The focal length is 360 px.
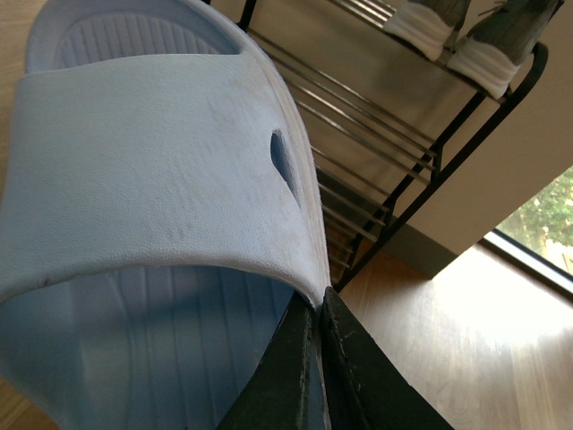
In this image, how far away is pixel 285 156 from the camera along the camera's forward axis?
0.099 meters

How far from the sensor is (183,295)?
141 millimetres

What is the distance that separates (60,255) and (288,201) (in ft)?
0.168

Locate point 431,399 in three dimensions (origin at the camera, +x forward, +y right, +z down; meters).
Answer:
(0.668, 0.275, 0.342)

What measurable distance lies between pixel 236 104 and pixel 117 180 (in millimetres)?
37

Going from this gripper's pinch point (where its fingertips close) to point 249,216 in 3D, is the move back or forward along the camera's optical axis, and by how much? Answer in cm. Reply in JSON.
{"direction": "back", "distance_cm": 2.3}

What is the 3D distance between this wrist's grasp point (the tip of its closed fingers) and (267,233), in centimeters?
3.2

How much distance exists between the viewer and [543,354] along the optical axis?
2.882 feet

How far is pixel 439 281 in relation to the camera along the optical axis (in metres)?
0.903

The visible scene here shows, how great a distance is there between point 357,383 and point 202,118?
0.067 meters

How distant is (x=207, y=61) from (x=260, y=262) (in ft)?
0.193

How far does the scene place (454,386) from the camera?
0.709m

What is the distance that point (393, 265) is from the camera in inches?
34.22

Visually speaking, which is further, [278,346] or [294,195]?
[294,195]

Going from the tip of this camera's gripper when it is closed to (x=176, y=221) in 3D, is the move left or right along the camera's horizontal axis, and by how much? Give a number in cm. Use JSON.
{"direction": "left", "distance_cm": 2.9}

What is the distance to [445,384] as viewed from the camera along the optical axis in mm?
704

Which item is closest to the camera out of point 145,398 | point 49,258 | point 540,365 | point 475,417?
point 49,258

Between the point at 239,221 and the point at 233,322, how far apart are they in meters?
0.070

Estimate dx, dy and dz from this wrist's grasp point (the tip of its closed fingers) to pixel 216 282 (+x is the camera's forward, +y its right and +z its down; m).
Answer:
(0.041, -0.036, 0.003)

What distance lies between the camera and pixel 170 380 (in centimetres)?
12.9

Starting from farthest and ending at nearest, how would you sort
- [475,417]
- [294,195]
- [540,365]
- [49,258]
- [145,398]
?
[540,365]
[475,417]
[145,398]
[294,195]
[49,258]

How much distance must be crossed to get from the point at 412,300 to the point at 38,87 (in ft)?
2.739

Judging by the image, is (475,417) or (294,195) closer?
(294,195)

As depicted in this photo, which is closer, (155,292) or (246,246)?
(246,246)

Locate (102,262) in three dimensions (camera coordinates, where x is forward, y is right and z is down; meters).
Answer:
(0.066, -0.034, 0.008)

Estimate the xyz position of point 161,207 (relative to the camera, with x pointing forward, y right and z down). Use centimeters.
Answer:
(7.1, -2.5, -0.2)

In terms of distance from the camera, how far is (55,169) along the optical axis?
2.99 inches
